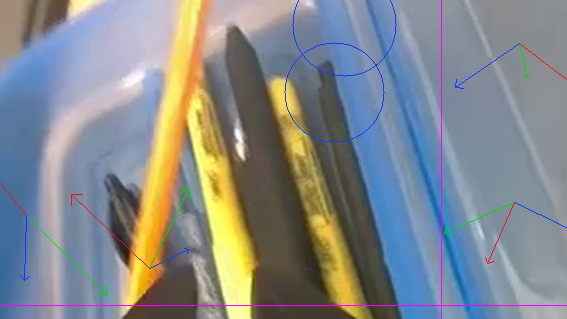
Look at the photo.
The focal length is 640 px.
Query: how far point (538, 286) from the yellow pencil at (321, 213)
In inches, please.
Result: 2.1 inches
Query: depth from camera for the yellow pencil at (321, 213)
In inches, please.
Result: 6.7 inches
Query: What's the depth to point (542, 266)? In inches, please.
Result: 5.8 inches
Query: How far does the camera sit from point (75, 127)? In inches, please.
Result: 9.5 inches
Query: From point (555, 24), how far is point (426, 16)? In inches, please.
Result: 1.3 inches
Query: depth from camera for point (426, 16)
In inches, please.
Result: 7.3 inches
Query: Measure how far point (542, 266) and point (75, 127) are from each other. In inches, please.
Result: 6.7 inches
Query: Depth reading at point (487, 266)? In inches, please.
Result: 5.9 inches
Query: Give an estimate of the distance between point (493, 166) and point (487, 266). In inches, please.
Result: 1.0 inches
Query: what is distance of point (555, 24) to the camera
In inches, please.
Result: 6.6 inches
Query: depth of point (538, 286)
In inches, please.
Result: 5.8 inches
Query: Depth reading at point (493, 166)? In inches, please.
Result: 6.3 inches
